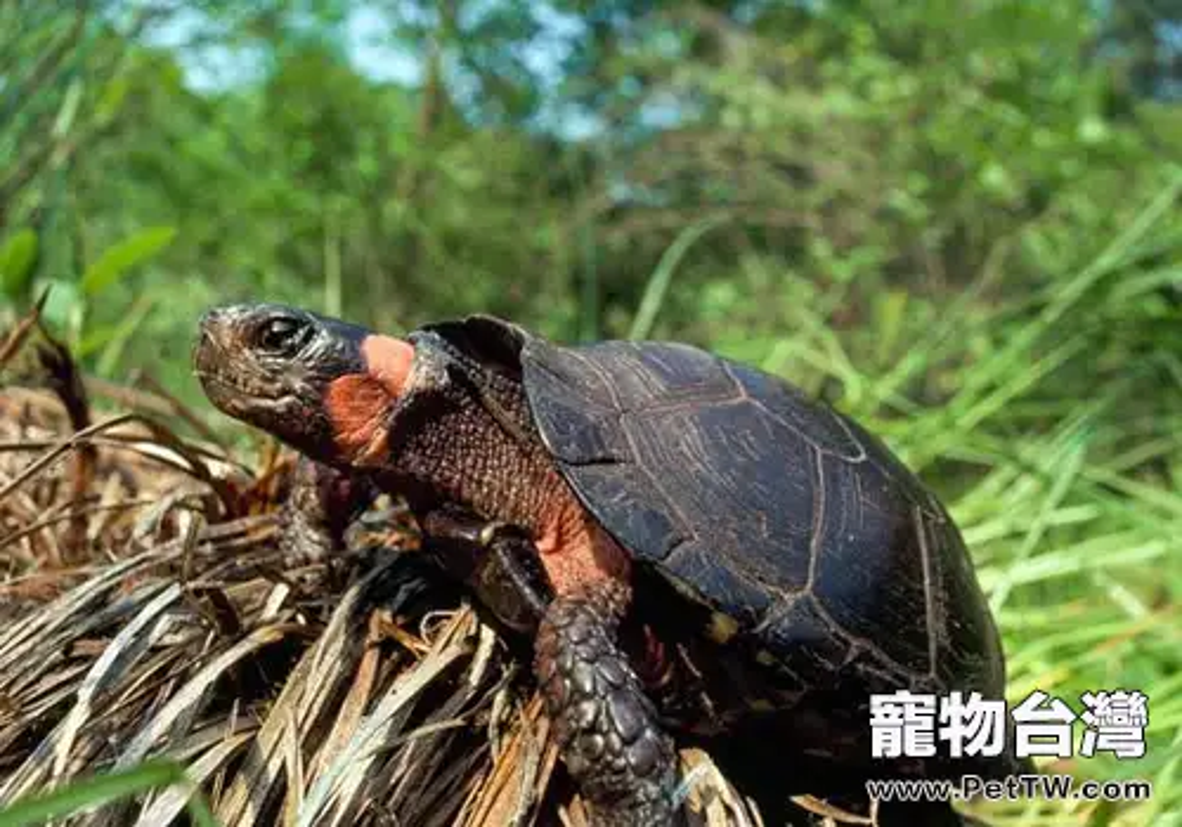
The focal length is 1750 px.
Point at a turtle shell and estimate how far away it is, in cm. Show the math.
Location: (767, 513)
Opposite edges: (521, 348), (1003, 674)
Size in pixels = sqrt((1003 - 521)^2 + (674 - 348)^2) = 582 px
Physical size ≈ 7.8 cm
Depth = focal length * physical size / size in pixels = 1750 * 7.8 / 582 = 23.5 cm
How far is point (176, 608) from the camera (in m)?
0.225
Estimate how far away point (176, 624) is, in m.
0.224
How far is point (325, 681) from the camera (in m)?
0.218
